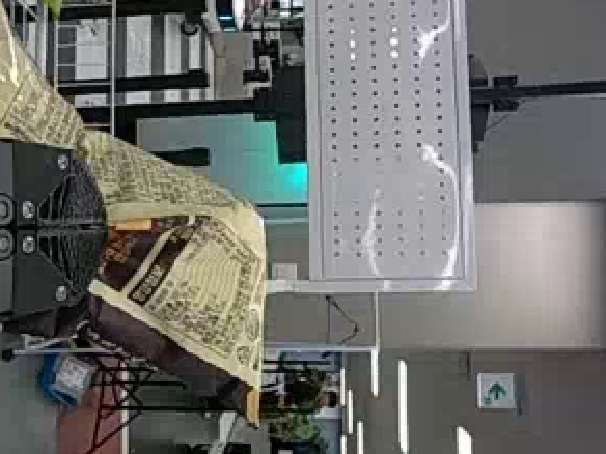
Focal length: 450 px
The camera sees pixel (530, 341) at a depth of 218 centimetres.
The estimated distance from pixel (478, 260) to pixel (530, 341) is 43 centimetres.
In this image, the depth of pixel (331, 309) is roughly 217 centimetres.
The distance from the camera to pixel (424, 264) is 54 centimetres.
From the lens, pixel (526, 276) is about 221 centimetres away.
